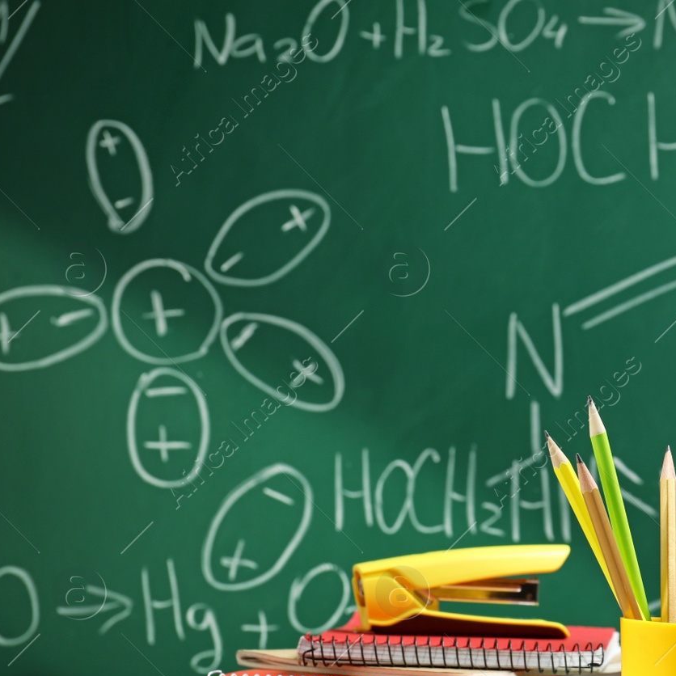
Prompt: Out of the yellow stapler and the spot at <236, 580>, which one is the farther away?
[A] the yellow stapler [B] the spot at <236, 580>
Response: B

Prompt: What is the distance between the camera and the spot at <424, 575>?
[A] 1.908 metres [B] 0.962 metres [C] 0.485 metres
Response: B

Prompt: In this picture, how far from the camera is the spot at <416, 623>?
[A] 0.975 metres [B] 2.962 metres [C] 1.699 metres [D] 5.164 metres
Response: A

